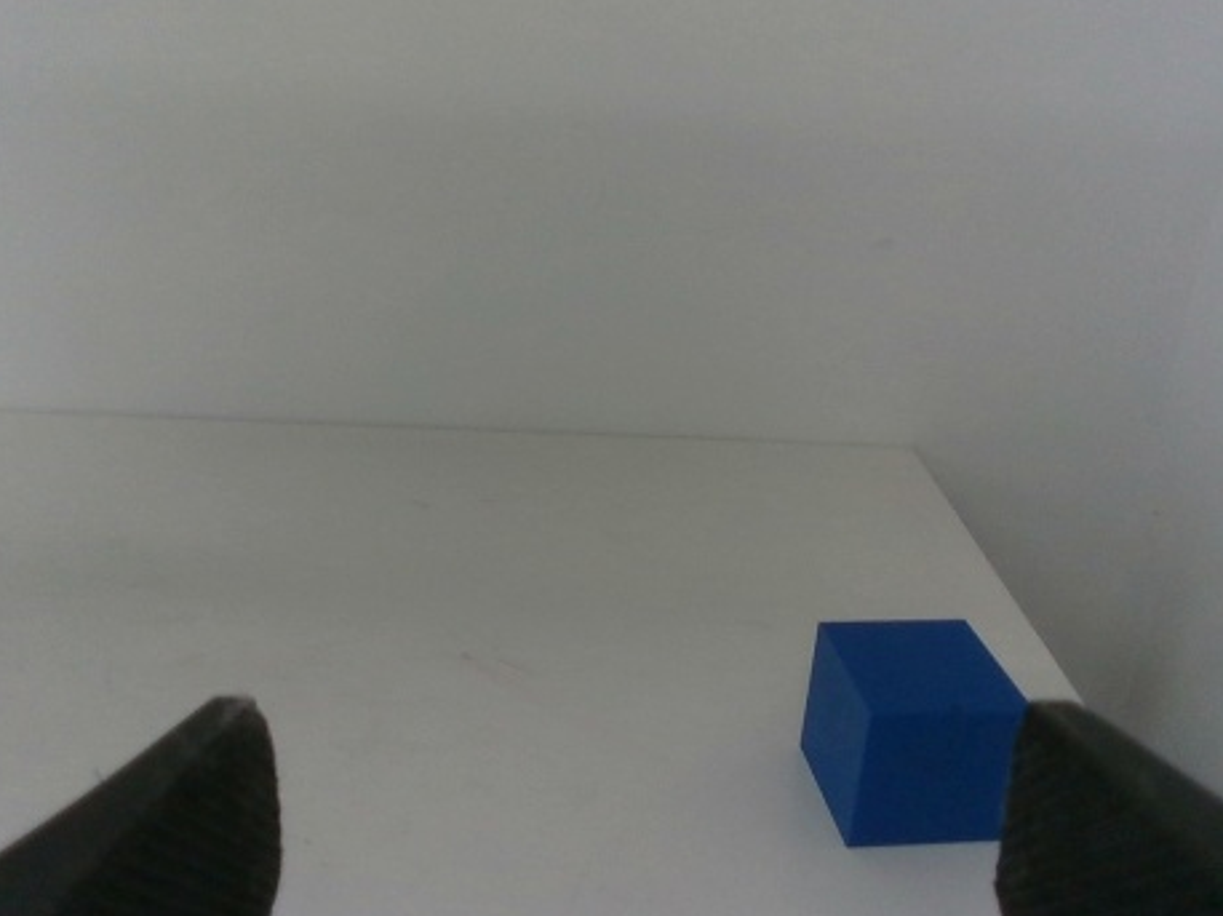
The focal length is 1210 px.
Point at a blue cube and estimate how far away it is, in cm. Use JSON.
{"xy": [914, 709], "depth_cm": 35.5}
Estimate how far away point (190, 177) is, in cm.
61.2
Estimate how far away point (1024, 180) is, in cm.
61.9
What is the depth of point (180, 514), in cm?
55.9
